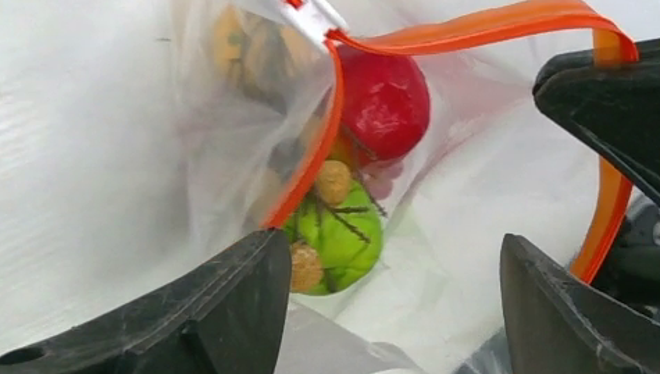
The surface at 128,294 lies at roughly 34.3 centimeters from the camera.
The vector from the surface at 436,46 to the surface at 260,79 has a length of 21.1 centimeters.
The distance from the camera to the surface at 574,359 is 7.6 centimeters.
Along the optical axis, the surface at 436,46 is offset behind the surface at 553,371 by 8.3 centimeters.
